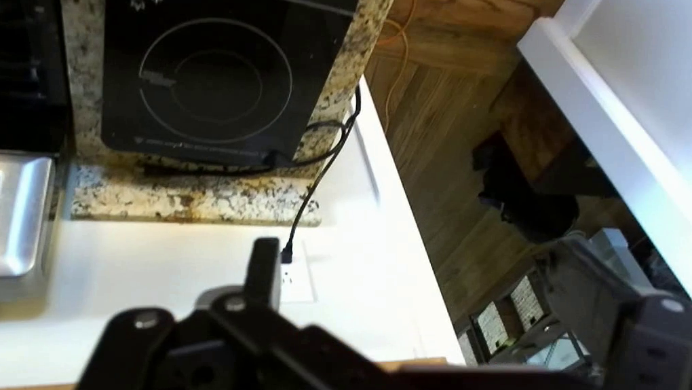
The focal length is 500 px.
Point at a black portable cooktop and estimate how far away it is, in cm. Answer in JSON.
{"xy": [222, 39], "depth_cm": 63.4}
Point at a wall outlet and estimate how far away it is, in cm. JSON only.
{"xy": [298, 292], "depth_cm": 82.9}
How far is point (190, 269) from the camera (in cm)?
79.2
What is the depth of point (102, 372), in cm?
9.2
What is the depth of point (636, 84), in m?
1.664
